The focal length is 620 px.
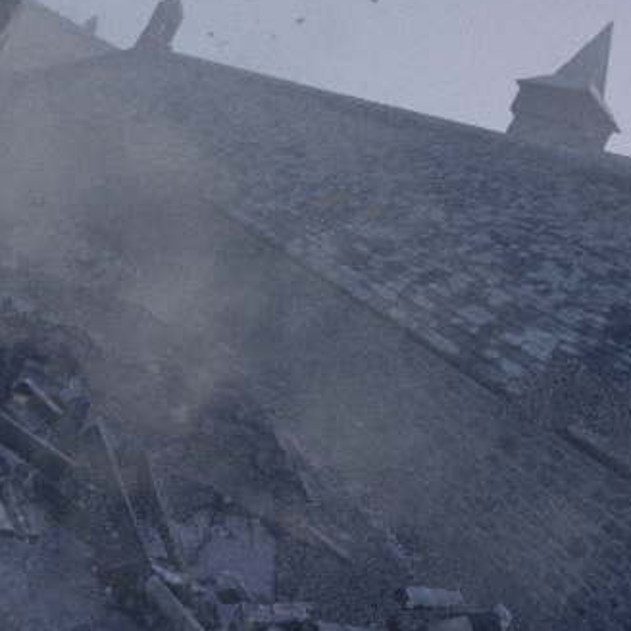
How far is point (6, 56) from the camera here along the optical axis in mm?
44354

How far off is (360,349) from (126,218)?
12.8m

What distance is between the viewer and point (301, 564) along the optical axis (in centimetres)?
779

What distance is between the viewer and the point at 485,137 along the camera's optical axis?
19698 millimetres

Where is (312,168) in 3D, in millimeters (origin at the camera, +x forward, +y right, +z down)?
(19286, -94, -4829)

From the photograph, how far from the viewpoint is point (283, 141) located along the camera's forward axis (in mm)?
21952

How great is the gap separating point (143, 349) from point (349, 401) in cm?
430

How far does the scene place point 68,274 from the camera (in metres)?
13.7

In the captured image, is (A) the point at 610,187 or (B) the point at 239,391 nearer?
(B) the point at 239,391

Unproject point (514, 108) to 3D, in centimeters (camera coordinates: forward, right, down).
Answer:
(3220, 1082, -1136)

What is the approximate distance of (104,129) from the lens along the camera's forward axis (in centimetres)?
2587

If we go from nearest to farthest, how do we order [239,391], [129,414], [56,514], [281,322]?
[56,514] < [129,414] < [239,391] < [281,322]

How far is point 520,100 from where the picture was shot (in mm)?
32044

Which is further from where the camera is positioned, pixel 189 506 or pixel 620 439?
pixel 620 439

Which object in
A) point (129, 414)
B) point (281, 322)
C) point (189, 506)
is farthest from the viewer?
point (281, 322)

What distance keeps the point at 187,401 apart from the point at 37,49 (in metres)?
47.8

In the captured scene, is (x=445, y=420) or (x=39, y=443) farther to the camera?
(x=445, y=420)

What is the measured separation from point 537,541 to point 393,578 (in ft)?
8.64

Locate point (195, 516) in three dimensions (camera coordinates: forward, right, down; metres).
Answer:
(7.50, -1.38, 2.22)

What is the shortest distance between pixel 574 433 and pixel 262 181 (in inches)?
489

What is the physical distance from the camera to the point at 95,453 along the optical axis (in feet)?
23.8

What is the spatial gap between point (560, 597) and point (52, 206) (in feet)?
55.0

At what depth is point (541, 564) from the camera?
986 cm
